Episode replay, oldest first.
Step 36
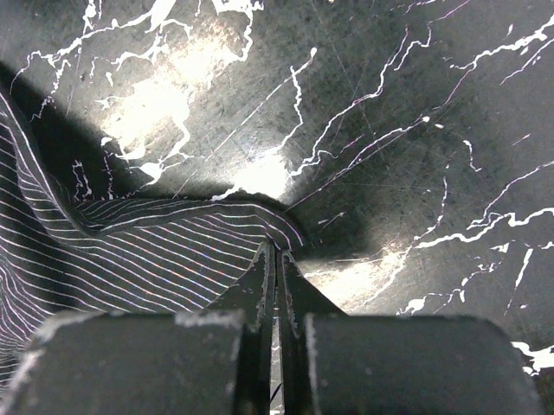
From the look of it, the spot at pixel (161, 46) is 0.131 m from the camera.
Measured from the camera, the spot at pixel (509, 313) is 0.143 m away.
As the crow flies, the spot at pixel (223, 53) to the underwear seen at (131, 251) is 0.100 m.
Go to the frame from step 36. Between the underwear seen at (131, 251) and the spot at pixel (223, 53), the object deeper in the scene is the underwear seen at (131, 251).
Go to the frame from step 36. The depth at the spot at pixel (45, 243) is 0.167 m.
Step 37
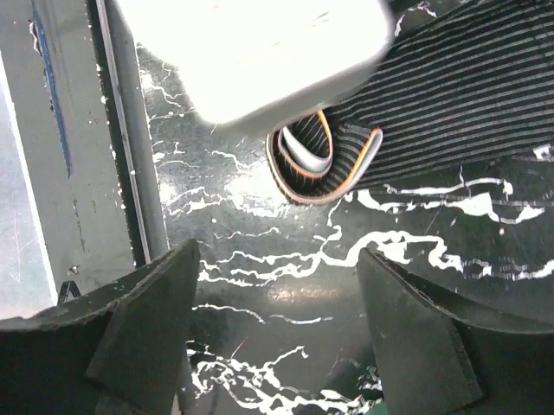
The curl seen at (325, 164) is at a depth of 0.222 m.
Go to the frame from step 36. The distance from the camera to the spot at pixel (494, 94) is 0.117 m.
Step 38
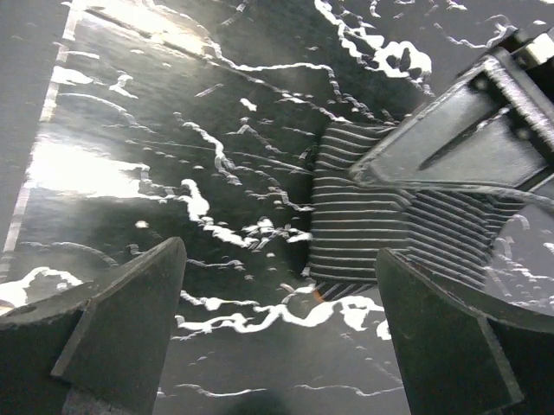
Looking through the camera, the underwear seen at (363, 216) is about 0.187 m away.
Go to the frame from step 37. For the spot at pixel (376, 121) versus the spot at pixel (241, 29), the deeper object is the spot at pixel (376, 121).
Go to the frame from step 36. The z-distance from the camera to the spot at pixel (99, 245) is 0.164 m.
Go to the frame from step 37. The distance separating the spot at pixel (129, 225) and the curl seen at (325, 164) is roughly 0.209 m.
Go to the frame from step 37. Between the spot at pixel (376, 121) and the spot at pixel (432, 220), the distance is 0.078 m.
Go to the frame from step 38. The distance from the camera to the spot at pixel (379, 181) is 0.182 m.
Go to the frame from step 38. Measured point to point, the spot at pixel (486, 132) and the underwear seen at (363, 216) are 0.071 m apart.
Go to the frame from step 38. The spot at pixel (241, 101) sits 0.186 m from the camera.
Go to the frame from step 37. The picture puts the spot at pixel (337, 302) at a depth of 0.267 m.
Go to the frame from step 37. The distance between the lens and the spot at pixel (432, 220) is 0.232 m.
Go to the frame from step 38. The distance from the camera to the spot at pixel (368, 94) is 0.214 m.
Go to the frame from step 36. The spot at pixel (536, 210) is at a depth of 0.127 m.
